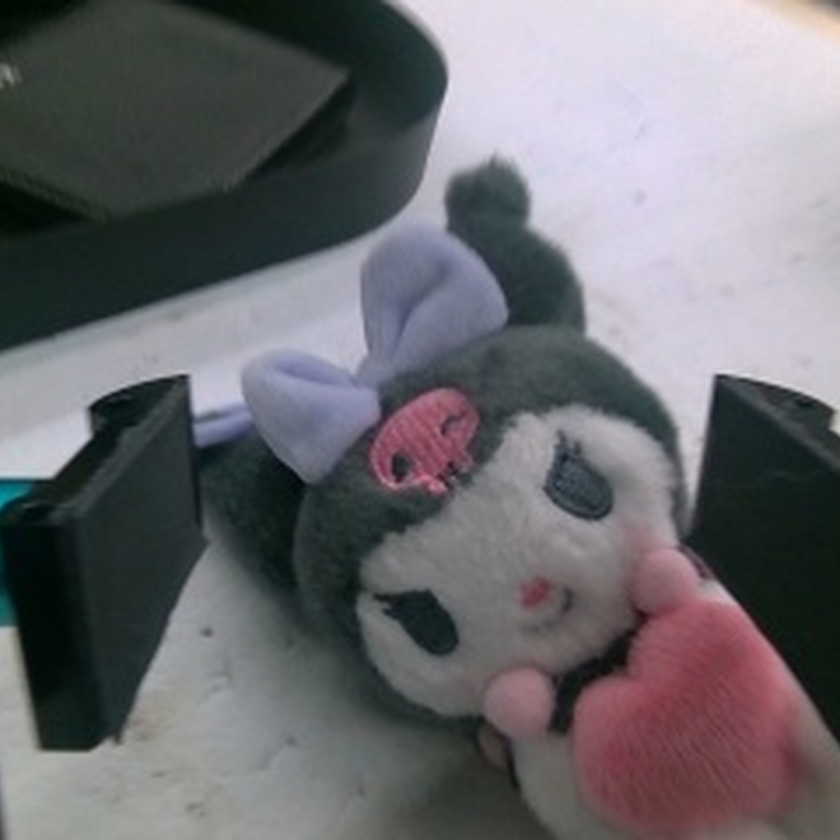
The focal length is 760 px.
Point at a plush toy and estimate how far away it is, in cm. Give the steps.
Position in the image: (446, 488)
Opposite edges: (364, 660), (681, 460)
Span in pixels = sqrt((681 - 364)**2 + (660 - 460)**2) = 375 px
Physical span ~ 5.6 cm
Depth = focal length * physical span / span in pixels = 760 * 5.6 / 375 = 11.3 cm
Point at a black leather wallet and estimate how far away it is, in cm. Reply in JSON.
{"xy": [131, 110], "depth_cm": 22.3}
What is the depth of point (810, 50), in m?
0.404
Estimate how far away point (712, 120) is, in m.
0.325
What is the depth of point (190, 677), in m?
0.137
